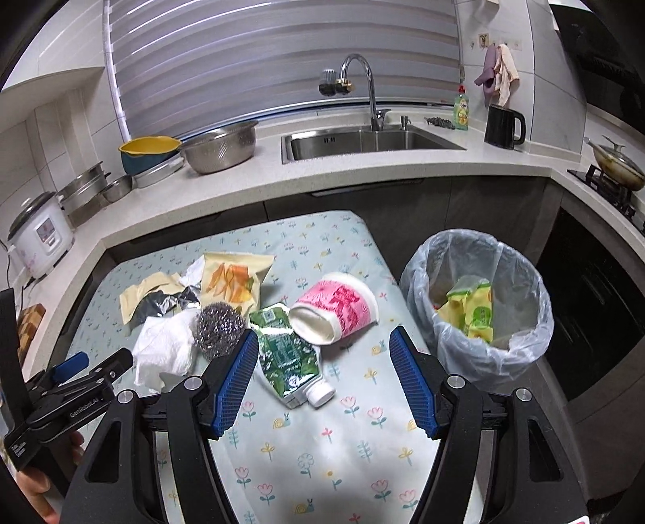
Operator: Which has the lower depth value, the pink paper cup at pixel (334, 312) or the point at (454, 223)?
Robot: Closer: the pink paper cup at pixel (334, 312)
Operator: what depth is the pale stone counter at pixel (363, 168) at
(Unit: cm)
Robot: Maybe 52.8 cm.
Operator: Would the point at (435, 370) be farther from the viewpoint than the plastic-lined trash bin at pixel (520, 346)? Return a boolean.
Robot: False
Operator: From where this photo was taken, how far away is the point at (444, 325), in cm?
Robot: 27.4 cm, roughly.
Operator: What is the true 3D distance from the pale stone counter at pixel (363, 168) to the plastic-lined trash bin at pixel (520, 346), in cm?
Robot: Estimated: 46.9 cm.
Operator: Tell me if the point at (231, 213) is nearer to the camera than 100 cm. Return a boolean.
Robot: True
